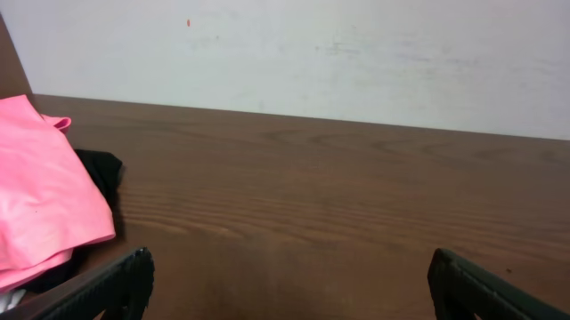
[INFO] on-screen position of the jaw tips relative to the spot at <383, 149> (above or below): below
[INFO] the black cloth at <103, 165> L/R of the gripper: left
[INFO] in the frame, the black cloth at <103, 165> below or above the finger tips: above
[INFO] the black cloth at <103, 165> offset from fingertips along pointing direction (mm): 244
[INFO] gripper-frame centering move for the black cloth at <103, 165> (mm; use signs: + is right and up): -227, -90
